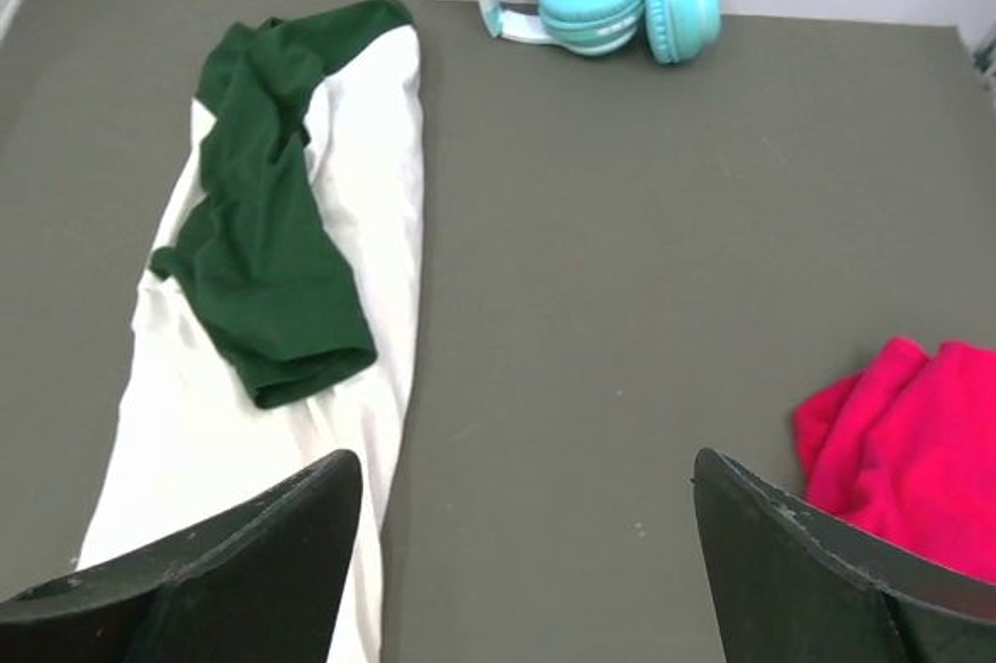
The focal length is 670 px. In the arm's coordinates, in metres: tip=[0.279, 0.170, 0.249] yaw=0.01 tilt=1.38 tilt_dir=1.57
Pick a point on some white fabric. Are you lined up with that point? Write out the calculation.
White fabric: at (197, 451)
Where the gripper would land if lowered straight down: (513, 624)
Gap right in the image ≈ -0.177 m
Gap up in the image ≈ 0.086 m
Image right, in the arm's axes = (cos(yaw), sin(yaw)) = (cos(0.01), sin(0.01)) = (1.000, 0.010)
Image up, in the arm's axes = (-sin(yaw), cos(yaw)) = (-0.010, 1.000)
Move = gap right × image right + gap up × image up = -0.177 × (1.000, 0.010) + 0.086 × (-0.010, 1.000) = (-0.178, 0.084) m
Target = tip + move = (0.279, 0.170) + (-0.178, 0.084) = (0.101, 0.254) m
Length of the move = √((-0.178)² + 0.084²) = 0.197 m
Lined up (within 0.02 m)? 0.197 ≥ 0.02, so no
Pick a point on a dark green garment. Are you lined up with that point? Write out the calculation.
Dark green garment: at (262, 273)
Where the gripper would land if lowered straight down: (513, 624)
Gap right in the image ≈ -0.154 m
Gap up in the image ≈ 0.190 m
Image right, in the arm's axes = (cos(yaw), sin(yaw)) = (cos(0.01), sin(0.01)) = (1.000, 0.010)
Image up, in the arm's axes = (-sin(yaw), cos(yaw)) = (-0.010, 1.000)
Move = gap right × image right + gap up × image up = -0.154 × (1.000, 0.010) + 0.190 × (-0.010, 1.000) = (-0.156, 0.188) m
Target = tip + move = (0.279, 0.170) + (-0.156, 0.188) = (0.123, 0.358) m
Length of the move = √((-0.156)² + 0.188²) = 0.244 m
Lined up (within 0.02 m)? 0.244 ≥ 0.02, so no
